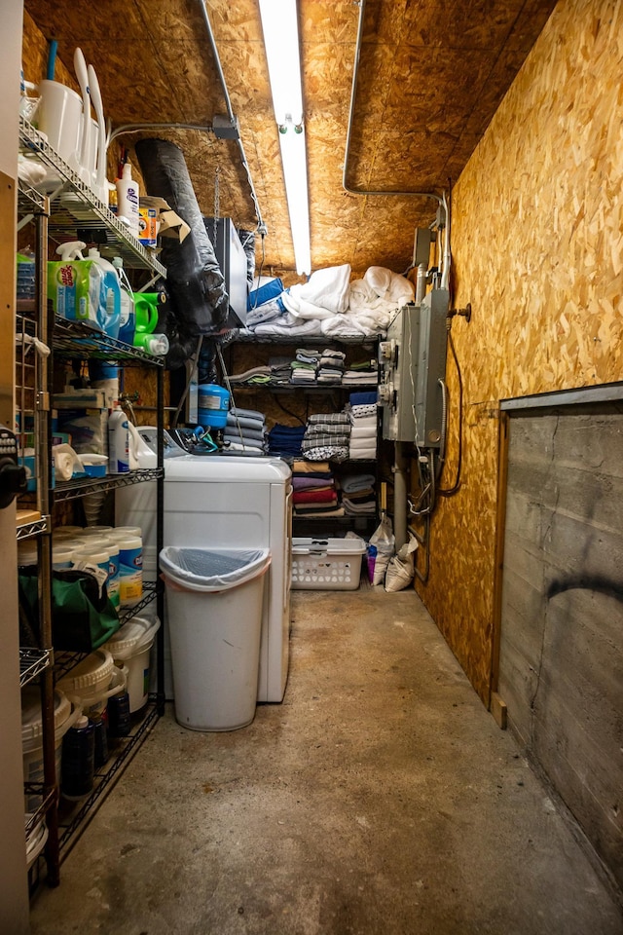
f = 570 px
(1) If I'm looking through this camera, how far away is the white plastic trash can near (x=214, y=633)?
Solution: 1.86 metres
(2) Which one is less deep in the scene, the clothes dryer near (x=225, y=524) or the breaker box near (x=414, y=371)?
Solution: the clothes dryer
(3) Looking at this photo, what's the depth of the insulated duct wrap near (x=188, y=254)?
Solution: 2.28 metres
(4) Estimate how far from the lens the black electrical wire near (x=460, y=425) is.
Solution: 2.48 metres
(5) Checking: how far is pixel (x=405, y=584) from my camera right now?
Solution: 3.35 metres
